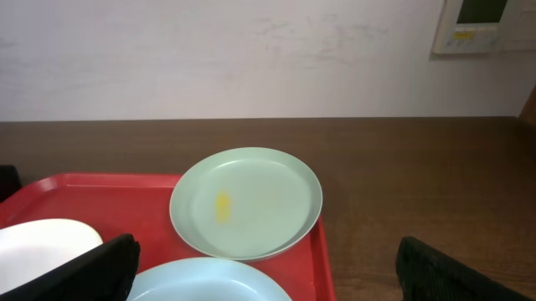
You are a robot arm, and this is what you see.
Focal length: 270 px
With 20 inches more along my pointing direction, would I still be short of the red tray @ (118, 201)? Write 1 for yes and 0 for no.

0

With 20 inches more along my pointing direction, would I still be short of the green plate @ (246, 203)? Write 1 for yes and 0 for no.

0

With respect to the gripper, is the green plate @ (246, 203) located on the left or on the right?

left

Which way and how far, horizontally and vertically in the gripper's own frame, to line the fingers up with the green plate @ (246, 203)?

1.0 inches to the left; 5.4 inches down

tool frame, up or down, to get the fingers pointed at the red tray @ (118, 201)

down

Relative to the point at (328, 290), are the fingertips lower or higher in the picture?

higher

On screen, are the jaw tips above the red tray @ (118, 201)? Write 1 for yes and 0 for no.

0

